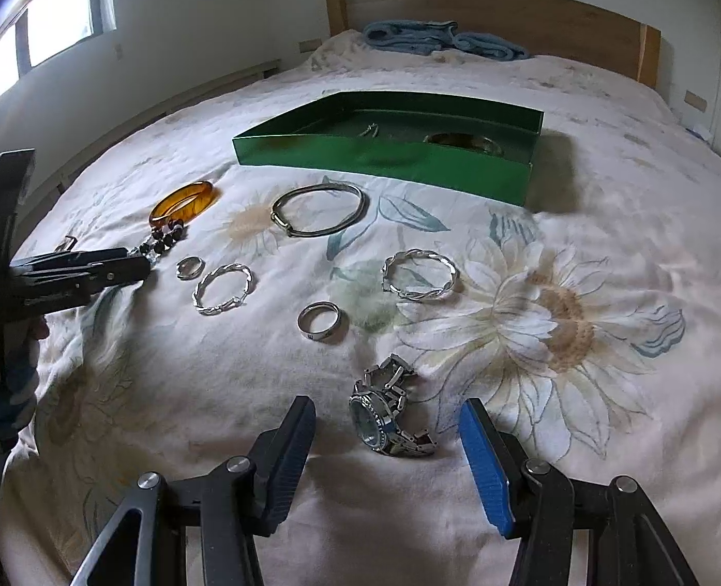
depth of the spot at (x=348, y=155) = 25.1 cm
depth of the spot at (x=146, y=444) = 11.1 cm
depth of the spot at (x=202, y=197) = 27.2 cm
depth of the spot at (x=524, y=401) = 10.6 cm
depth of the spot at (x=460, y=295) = 14.9 cm
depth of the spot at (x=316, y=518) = 8.8 cm
